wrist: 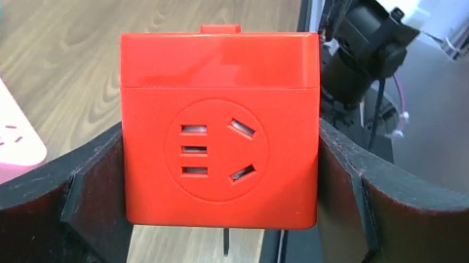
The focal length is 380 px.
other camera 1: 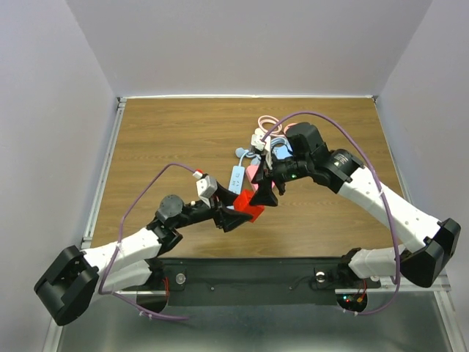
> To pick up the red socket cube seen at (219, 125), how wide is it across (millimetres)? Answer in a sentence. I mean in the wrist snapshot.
The real-world width of the red socket cube seen at (219, 125) is close to 59 millimeters.
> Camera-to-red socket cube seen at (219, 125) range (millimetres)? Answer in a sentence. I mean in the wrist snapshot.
The distance between the lens and the red socket cube seen at (219, 125) is 112 millimeters.
